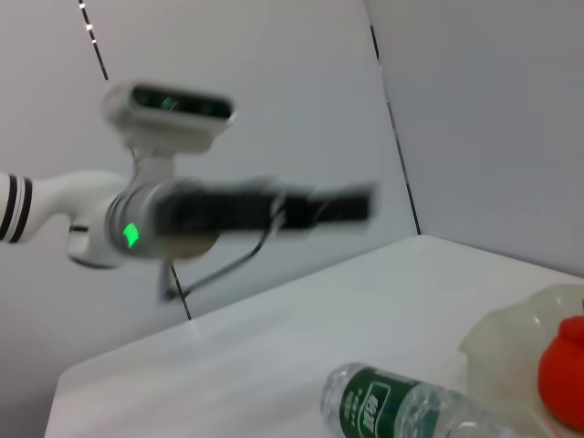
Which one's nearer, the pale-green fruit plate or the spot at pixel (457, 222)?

The pale-green fruit plate.

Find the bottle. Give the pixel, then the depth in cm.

(388, 413), 38.3 cm

